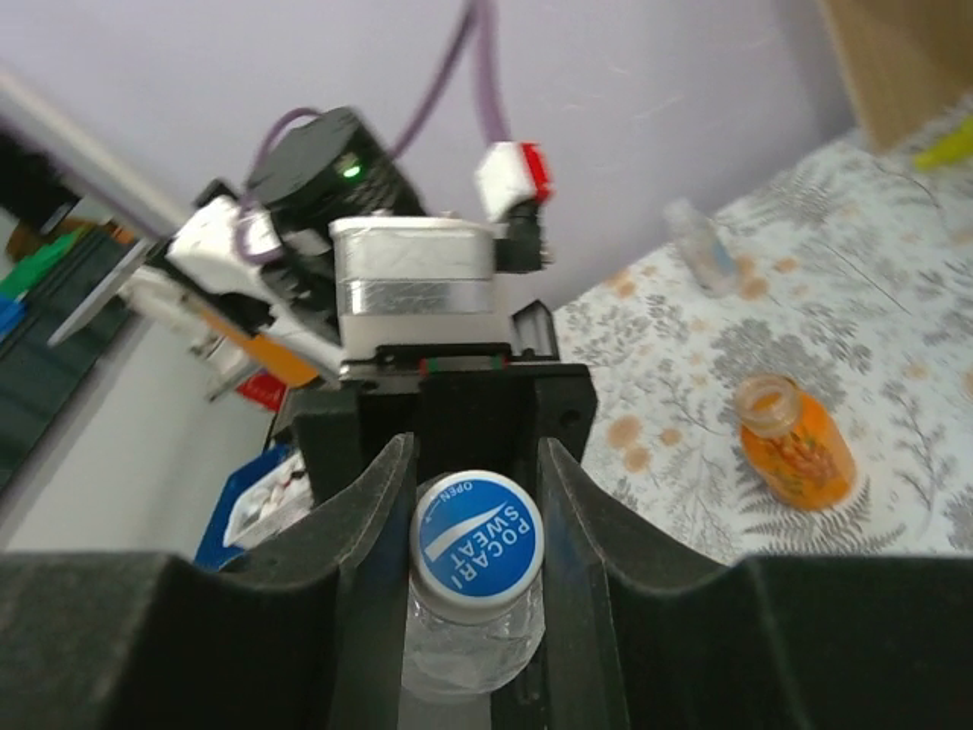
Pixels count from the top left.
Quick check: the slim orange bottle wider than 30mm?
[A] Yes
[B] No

[A] Yes

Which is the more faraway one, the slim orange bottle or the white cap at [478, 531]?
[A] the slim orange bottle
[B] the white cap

[A] the slim orange bottle

